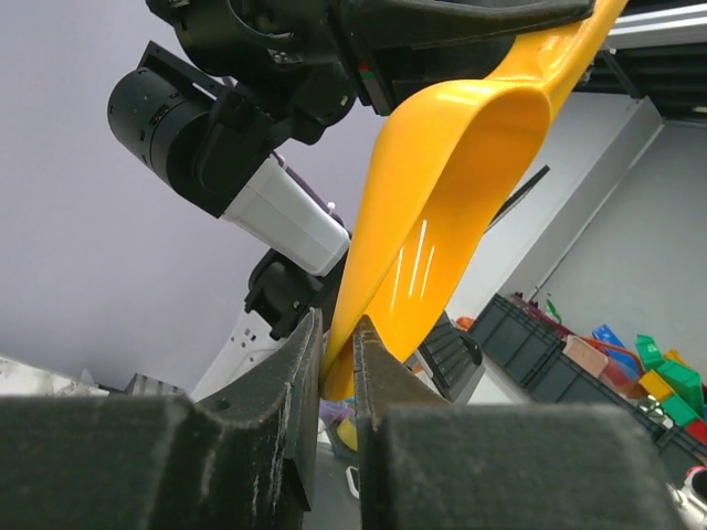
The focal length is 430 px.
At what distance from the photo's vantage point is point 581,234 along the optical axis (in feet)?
9.242

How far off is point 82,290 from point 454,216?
725 mm

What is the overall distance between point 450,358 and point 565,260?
7.796ft

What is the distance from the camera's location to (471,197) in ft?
0.533

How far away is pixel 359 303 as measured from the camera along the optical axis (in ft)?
0.415

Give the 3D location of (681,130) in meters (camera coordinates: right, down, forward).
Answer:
(1.981, -0.852, 2.610)

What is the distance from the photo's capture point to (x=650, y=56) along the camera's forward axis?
2412mm

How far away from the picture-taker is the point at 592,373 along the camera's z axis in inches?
84.27

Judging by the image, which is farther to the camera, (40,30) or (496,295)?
(496,295)

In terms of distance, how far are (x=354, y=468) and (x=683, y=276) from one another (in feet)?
7.364

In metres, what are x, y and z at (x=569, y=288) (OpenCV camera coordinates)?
(1.349, 0.117, 2.726)

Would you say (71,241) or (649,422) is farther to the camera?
(649,422)

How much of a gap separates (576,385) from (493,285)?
0.865 meters

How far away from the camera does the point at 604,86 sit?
2.815 metres

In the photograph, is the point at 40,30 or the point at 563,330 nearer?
the point at 40,30

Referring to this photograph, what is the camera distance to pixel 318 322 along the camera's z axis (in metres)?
0.139

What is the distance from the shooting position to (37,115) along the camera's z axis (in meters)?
0.598

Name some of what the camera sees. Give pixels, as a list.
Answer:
- scoop [442,188]
